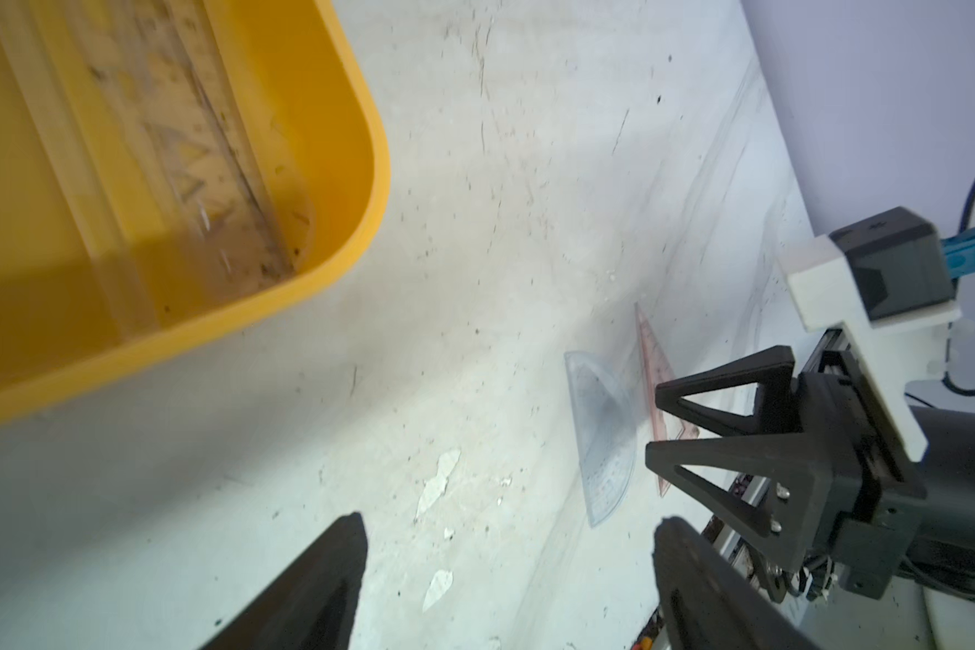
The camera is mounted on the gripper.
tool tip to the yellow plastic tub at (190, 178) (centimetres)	17.7
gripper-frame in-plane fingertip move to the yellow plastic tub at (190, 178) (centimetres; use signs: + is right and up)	(-13.0, 7.1)
